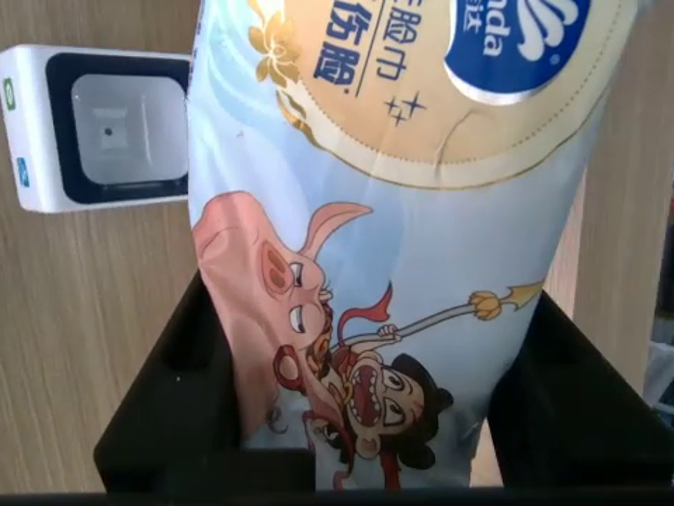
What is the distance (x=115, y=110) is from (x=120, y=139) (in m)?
0.02

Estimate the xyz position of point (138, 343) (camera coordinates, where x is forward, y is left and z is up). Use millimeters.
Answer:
(365, 161, -73)

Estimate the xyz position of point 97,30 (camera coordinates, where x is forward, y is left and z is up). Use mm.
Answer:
(305, 165, 154)

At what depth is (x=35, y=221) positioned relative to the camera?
0.979 feet

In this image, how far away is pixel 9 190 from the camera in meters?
0.28

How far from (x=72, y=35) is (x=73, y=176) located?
10.6 centimetres

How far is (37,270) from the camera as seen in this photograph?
30.5cm

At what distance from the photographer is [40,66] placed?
247 mm

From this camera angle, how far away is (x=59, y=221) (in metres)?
0.31

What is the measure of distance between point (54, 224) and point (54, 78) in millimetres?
104

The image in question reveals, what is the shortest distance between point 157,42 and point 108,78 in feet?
0.27

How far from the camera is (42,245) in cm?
30.5

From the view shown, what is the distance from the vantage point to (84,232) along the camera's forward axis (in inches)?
12.63

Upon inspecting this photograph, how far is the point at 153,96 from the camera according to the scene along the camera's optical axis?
28.5cm

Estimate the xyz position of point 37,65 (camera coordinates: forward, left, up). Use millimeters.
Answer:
(247, 169, 106)

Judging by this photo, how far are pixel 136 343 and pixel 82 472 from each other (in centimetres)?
10.6

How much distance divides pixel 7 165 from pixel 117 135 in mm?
77

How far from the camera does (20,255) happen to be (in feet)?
0.97
